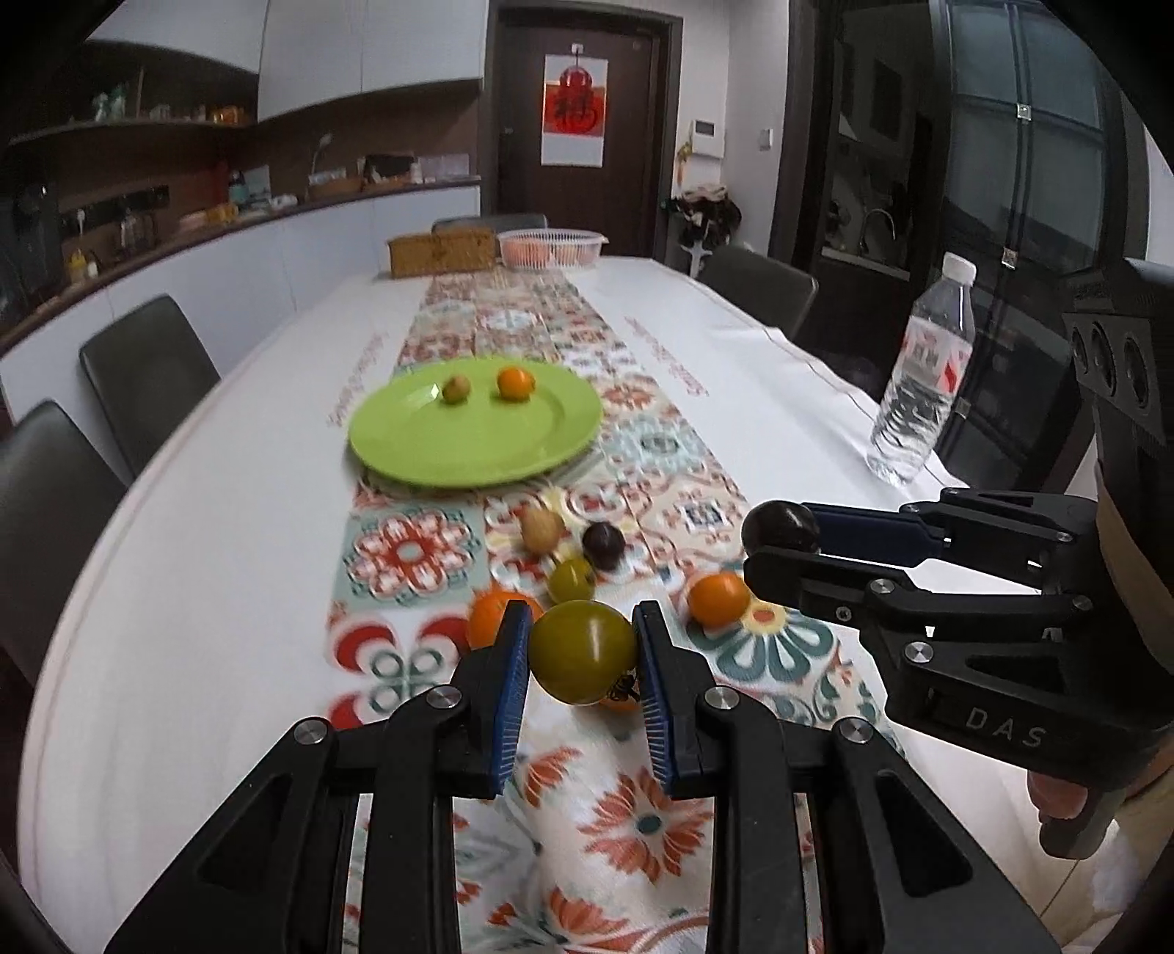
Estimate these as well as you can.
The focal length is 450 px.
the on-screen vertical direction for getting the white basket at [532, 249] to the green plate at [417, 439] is down
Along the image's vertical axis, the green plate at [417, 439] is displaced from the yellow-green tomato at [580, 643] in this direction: up.
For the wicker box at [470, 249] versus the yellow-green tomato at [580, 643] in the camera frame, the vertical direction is up.
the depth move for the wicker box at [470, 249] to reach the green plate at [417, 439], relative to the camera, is closer
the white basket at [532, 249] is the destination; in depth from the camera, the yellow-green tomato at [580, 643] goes farther
